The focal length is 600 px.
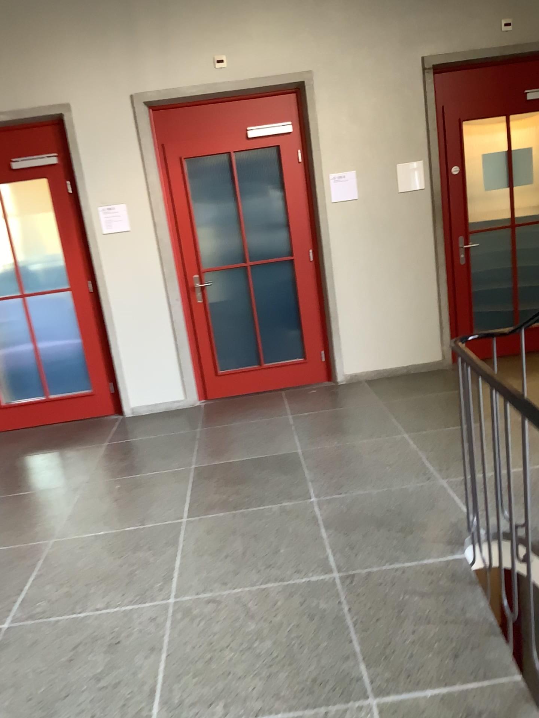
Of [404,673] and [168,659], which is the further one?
[168,659]

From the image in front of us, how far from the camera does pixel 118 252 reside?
4.75 metres

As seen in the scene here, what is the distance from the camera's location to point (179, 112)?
4621 mm

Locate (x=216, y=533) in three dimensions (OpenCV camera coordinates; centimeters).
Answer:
(-27, 87, 296)

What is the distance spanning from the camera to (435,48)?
4578 millimetres

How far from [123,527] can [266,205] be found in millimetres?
2814

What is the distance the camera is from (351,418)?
4.31 meters

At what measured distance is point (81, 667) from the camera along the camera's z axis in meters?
2.17

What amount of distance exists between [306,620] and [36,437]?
3.17 m

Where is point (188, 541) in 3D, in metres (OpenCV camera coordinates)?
(-0.40, 0.90, 2.92)

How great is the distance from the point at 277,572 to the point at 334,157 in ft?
10.8

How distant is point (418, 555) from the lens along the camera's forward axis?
2562mm

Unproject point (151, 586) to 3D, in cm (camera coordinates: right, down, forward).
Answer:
(-51, 99, 259)

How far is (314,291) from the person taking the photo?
16.1ft

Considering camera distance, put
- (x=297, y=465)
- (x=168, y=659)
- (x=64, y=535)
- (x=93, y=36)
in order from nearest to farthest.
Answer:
1. (x=168, y=659)
2. (x=64, y=535)
3. (x=297, y=465)
4. (x=93, y=36)

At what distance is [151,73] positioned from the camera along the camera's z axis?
14.6ft

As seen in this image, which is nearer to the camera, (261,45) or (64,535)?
(64,535)

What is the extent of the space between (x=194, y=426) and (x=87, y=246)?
1668mm

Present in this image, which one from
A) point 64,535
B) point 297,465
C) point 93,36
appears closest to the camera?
point 64,535

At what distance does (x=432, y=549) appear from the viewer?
8.49ft

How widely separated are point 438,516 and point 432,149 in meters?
3.13

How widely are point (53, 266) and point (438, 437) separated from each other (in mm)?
3231

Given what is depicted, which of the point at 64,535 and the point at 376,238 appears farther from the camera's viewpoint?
the point at 376,238
